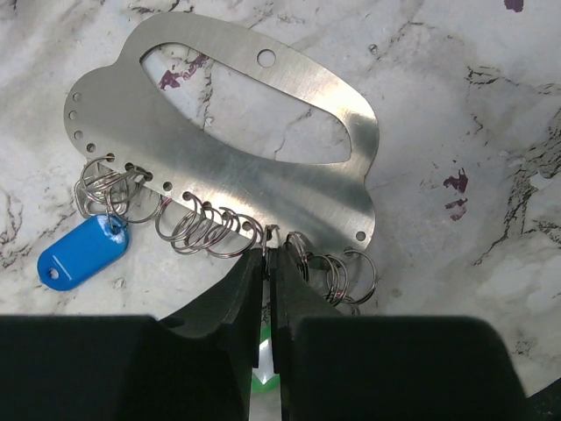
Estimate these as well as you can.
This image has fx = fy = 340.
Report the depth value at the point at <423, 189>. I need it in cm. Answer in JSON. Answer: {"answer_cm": 14.8}
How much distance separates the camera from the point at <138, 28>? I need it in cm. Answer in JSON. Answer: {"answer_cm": 15.7}
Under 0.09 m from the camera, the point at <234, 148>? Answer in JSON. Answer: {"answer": false}
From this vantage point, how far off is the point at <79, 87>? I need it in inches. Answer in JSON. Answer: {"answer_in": 6.3}
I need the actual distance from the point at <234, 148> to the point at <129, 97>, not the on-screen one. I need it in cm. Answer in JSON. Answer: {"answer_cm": 5.5}
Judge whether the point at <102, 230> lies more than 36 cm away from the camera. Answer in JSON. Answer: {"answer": false}
